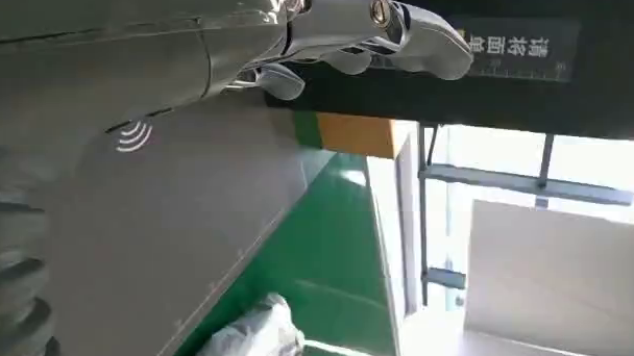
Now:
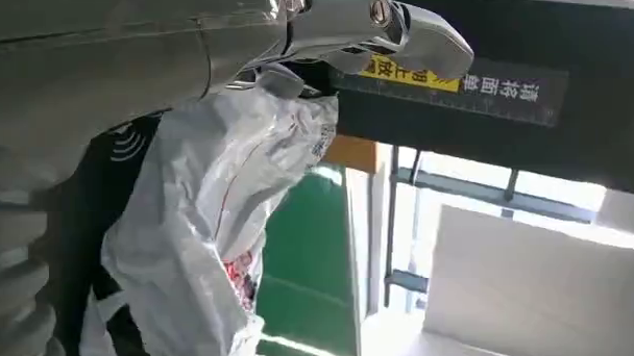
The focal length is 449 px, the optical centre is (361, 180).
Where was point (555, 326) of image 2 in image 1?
[602, 315]
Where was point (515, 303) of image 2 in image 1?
[558, 294]
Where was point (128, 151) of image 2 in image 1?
[135, 141]
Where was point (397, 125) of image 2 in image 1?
[407, 98]
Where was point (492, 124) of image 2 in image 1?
[504, 87]
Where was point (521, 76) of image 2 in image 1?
[528, 31]
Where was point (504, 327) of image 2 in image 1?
[548, 320]
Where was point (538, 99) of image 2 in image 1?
[548, 54]
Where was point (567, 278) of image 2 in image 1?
[611, 264]
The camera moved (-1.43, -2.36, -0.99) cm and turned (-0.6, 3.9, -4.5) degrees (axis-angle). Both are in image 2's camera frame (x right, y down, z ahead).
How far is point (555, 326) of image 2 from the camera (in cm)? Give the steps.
Same point in image 1: (602, 315)
Lens distortion: small
Corrected for the turn = (602, 315) rotated by (0.6, -3.9, 4.5) degrees = (553, 322)
Shift in y = 322 - 326 = -4 px, too small to triangulate
Depth by eye ~ 257.6 cm
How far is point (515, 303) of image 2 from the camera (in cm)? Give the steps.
Same point in image 1: (558, 294)
Lens distortion: small
Corrected for the turn = (558, 294) rotated by (0.6, -3.9, 4.5) degrees = (513, 300)
Shift in y = 300 - 303 = -3 px, too small to triangulate
Depth by eye ~ 263.9 cm
